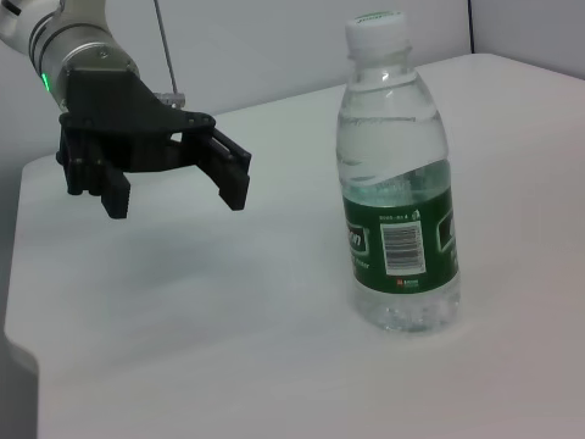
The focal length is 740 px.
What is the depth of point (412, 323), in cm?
41.5
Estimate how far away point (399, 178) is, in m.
0.389
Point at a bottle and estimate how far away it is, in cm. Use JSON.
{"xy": [400, 220], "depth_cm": 39.6}
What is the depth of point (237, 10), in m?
0.894
